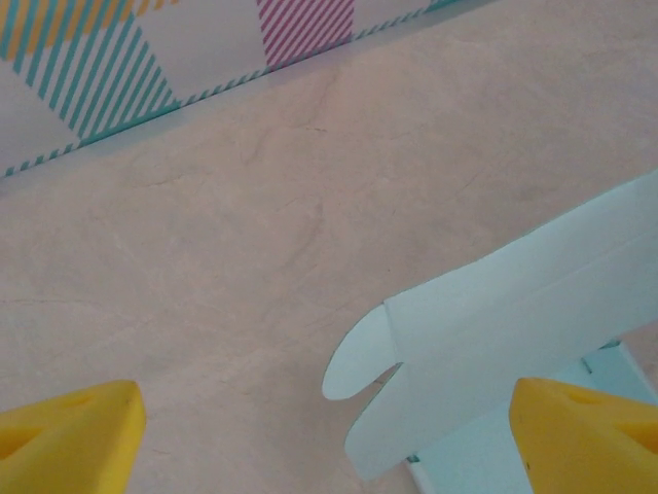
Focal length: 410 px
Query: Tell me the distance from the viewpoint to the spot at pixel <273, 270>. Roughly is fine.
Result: 30 centimeters
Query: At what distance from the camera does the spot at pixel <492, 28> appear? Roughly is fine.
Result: 38 centimeters
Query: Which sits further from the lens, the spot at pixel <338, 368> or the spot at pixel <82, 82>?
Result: the spot at pixel <82, 82>
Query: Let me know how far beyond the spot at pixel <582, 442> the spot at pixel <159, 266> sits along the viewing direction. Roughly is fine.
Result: 23 centimeters
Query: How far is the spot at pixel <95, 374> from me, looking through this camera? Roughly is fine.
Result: 28 centimeters
